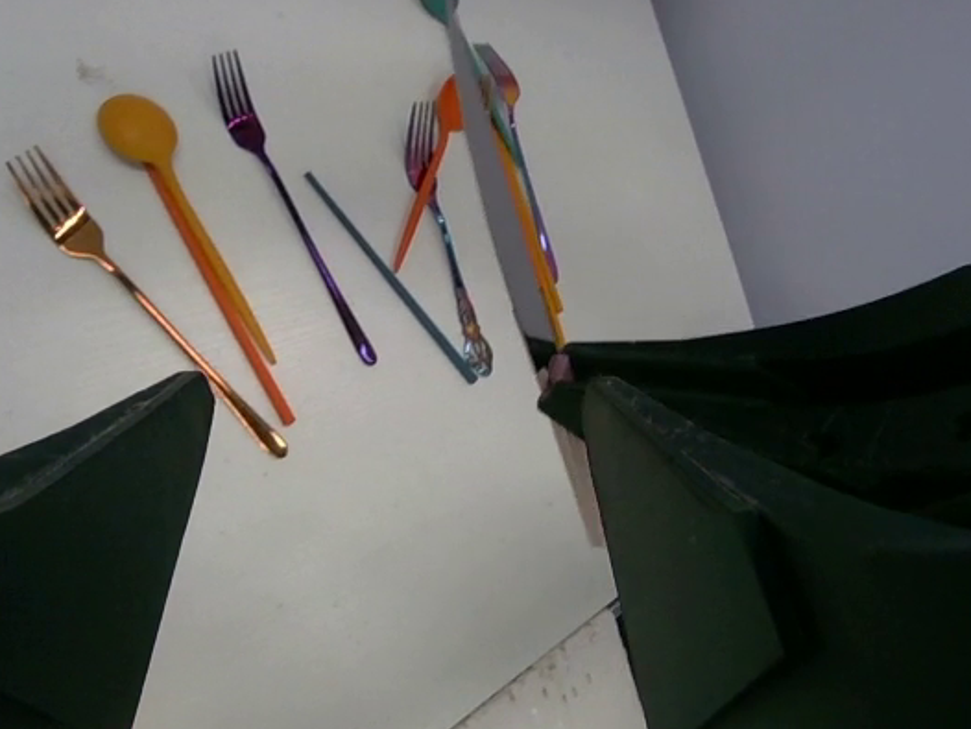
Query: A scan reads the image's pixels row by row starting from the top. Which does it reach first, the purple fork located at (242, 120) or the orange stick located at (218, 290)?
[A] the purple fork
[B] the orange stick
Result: [A] the purple fork
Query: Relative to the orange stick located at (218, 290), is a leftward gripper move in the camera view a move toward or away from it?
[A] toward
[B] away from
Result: [A] toward
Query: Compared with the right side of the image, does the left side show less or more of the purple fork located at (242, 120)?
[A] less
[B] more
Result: [B] more
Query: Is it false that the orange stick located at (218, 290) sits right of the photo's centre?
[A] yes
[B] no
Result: [A] yes
